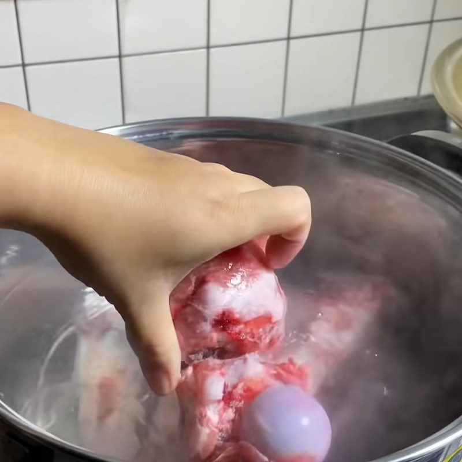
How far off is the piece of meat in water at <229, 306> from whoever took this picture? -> about 70.9cm
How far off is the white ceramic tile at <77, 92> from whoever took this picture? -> about 97.9cm
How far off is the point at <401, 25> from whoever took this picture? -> about 112.2cm
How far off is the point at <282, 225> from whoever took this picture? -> about 66.0cm
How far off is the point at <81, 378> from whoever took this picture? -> about 85.4cm
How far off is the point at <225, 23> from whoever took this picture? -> about 101.1cm
